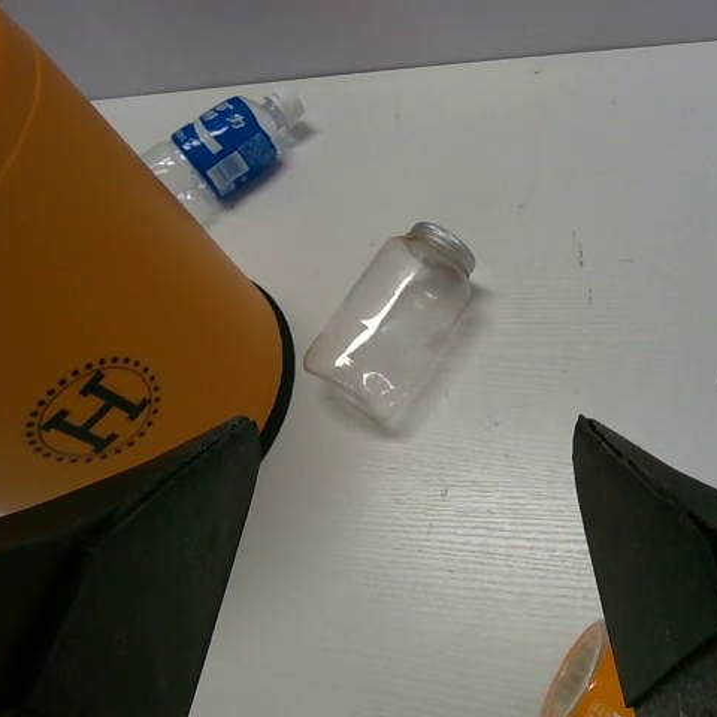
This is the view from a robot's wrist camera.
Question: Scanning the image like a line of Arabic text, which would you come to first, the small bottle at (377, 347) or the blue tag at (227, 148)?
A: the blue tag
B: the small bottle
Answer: B

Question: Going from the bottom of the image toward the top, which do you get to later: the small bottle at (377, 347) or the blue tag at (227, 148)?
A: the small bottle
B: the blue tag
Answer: B

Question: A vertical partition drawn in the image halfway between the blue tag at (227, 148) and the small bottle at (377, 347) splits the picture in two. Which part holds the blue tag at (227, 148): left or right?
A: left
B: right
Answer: A

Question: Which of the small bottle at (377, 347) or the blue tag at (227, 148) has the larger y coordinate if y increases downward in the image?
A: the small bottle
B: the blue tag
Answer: A

